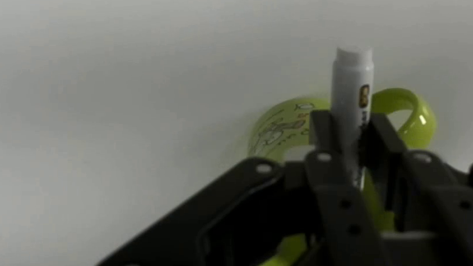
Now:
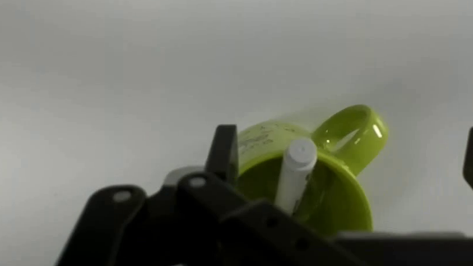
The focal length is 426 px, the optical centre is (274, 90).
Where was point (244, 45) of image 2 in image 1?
[278, 14]
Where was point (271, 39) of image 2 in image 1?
[307, 9]
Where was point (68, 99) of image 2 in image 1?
[94, 65]
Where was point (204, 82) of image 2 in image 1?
[234, 53]
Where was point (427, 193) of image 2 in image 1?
hidden
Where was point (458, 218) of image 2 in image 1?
out of view
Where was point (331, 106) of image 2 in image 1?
hidden
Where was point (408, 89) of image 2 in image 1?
[450, 68]
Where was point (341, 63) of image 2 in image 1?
[380, 38]
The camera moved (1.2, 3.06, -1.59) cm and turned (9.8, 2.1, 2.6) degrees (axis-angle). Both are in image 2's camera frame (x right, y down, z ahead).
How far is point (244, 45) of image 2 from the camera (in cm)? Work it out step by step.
In image 1: (278, 14)
Lens distortion: small
Without the rotation = (278, 14) rotated by (-9.8, -2.1, -2.6) degrees = (261, 88)
Shift in y = 88 - 45 = 43 px
Pixels from centre = 88 - 90 = -2 px
Depth = (focal length × move down - pixels from centre × move ahead) / shift = (426 × 3.06 - (-2) × (-1.59)) / 43 = (1303.56 - 3.18) / 43 = 1300.38 / 43 = 30.2 cm
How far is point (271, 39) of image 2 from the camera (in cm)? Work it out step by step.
In image 1: (307, 9)
Lens distortion: small
Without the rotation = (307, 9) rotated by (-9.8, -2.1, -2.6) degrees = (289, 82)
Shift in y = 82 - 39 = 43 px
Pixels from centre = 82 - 90 = -8 px
Depth = (focal length × move down - pixels from centre × move ahead) / shift = (426 × 3.06 - (-8) × (-1.59)) / 43 = (1303.56 - 12.72) / 43 = 1290.84 / 43 = 30.0 cm
